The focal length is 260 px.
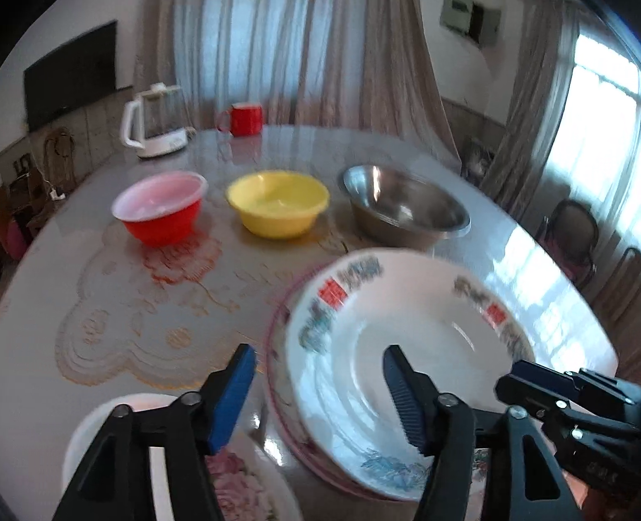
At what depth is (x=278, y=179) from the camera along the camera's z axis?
1.075 feet

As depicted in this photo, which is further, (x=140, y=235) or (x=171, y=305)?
(x=140, y=235)

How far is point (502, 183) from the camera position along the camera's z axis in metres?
1.865

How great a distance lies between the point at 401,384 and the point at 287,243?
0.219m

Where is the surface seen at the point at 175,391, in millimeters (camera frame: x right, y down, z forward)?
(-105, 92, 143)

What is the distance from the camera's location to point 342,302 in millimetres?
189

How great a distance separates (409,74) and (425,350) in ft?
6.423

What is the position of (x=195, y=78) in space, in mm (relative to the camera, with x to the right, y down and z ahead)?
(-825, -1241, 1228)

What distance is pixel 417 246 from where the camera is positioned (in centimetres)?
28.6

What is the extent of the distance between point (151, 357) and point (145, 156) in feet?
1.744

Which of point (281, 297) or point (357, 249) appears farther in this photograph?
point (357, 249)

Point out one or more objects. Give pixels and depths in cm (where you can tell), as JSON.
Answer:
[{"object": "steel bowl", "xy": [403, 207], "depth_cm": 35.9}, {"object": "double-happiness plate", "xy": [437, 343], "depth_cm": 19.2}, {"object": "pink-rimmed plate", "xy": [275, 364]}, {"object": "floral plate", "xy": [246, 489], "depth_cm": 9.8}]

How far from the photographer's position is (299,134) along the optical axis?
657 millimetres

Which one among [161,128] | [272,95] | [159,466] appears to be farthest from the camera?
[272,95]

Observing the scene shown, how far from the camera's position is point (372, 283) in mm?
206

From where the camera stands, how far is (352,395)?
0.151 metres

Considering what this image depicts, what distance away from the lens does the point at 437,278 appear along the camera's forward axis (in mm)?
213

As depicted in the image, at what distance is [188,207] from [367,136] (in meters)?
0.689
